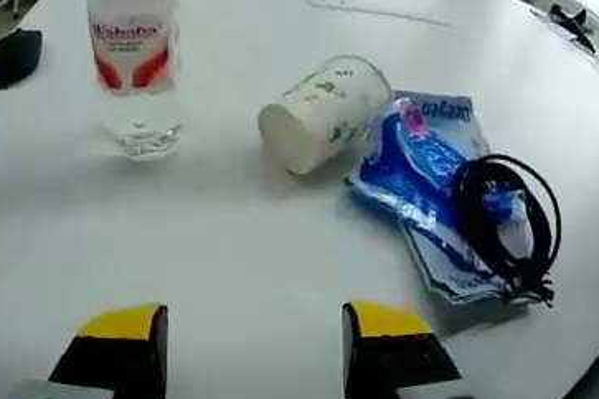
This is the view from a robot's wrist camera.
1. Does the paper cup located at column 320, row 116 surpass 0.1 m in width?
No
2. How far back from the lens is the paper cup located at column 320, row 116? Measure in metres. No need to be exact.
It's about 0.21 m away.
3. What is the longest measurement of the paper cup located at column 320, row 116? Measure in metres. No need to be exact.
Maybe 0.10 m.
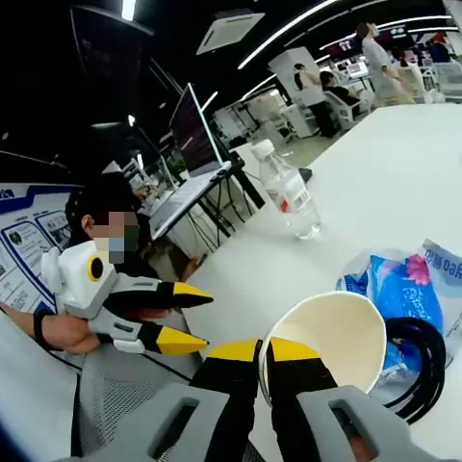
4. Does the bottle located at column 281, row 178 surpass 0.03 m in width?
Yes
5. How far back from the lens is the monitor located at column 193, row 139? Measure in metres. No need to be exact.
It's about 0.51 m away.
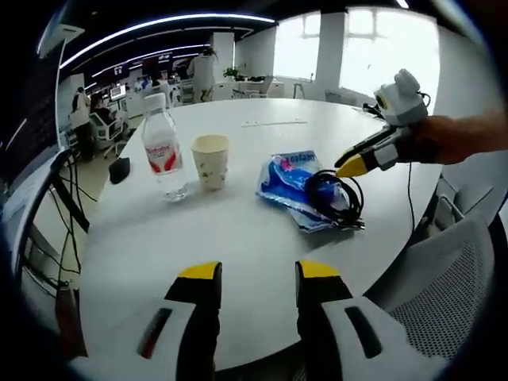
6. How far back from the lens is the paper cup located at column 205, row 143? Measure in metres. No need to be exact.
It's about 0.28 m away.
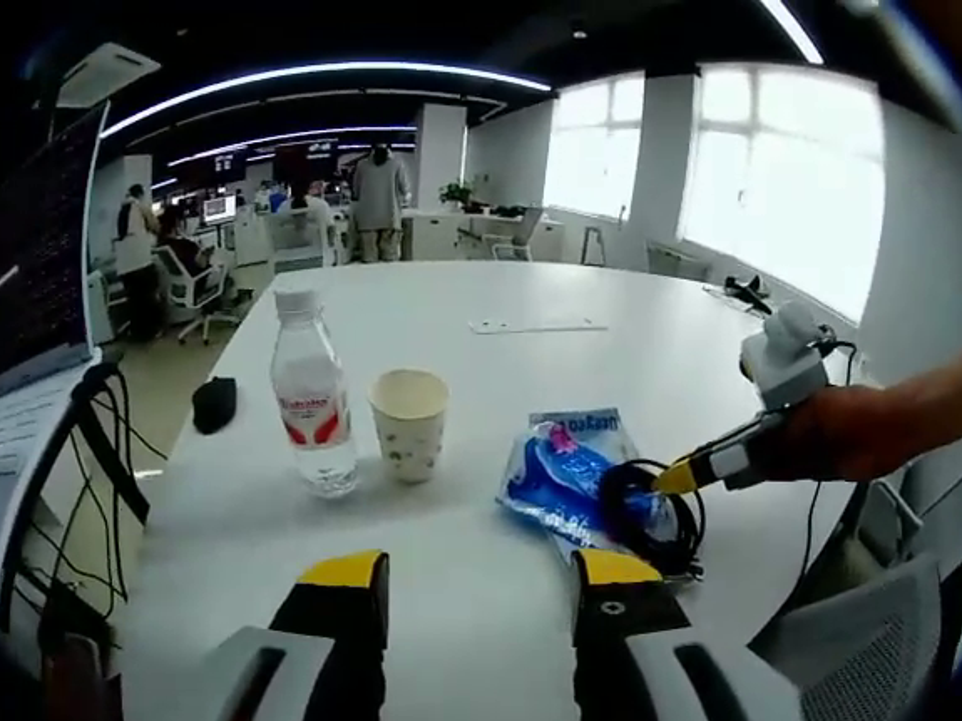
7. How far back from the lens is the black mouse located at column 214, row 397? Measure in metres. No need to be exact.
It's about 0.33 m away.
